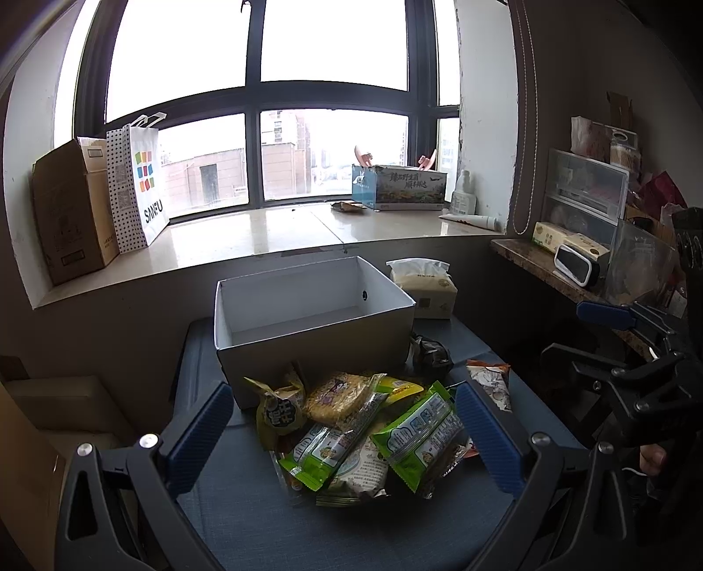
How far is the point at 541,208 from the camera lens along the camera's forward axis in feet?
2.434

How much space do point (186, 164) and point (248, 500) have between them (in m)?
1.119

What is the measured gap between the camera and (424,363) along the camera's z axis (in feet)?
1.298

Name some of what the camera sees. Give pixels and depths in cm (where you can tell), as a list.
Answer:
- tissue pack (428,288): 53.4 cm
- empty white box (314,323)
- blue-grey table (246,518): 22.3 cm
- yellow noodle pack (338,395): 29.9 cm
- cluttered stone shelf (548,263): 59.5 cm
- cardboard box (70,211)

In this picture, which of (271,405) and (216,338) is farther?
(216,338)

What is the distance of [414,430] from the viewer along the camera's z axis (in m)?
0.272

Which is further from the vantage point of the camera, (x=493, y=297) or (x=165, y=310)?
(x=493, y=297)

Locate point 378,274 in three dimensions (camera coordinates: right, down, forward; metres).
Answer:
(0.057, -0.055, 0.491)

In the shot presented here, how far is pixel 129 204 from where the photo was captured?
57.0cm

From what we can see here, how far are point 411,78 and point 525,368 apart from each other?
1411mm

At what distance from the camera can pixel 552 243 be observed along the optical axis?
640 millimetres

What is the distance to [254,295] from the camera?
1.649ft

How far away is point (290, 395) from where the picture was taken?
30.2 centimetres

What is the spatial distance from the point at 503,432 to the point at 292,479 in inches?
11.01

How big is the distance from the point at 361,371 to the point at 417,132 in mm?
1105

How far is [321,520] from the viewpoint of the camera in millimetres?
231

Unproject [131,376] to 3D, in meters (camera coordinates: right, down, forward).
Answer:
(-0.607, 0.204, 0.563)

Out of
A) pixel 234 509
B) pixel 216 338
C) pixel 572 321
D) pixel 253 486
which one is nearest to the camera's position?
pixel 234 509
